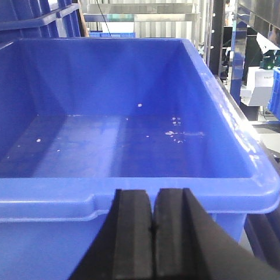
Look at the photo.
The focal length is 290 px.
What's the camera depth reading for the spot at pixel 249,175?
around 7.6 in
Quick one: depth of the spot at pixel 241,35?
around 35.4 in
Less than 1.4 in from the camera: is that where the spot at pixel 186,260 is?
no
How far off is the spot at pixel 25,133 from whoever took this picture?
around 22.7 in
